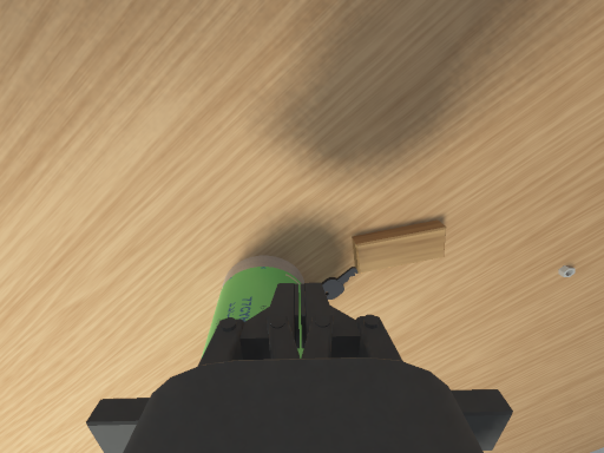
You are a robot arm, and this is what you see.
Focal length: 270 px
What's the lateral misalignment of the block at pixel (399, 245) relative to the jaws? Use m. 0.074 meters right, more or less.
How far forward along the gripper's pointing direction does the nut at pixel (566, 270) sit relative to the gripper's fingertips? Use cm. It's 10.5 centimeters.
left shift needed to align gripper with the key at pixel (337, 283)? Nope
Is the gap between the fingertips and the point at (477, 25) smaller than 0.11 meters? Nope
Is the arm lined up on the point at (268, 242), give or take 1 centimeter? Nope
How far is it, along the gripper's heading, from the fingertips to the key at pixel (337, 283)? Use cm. Still 9.5 centimeters.
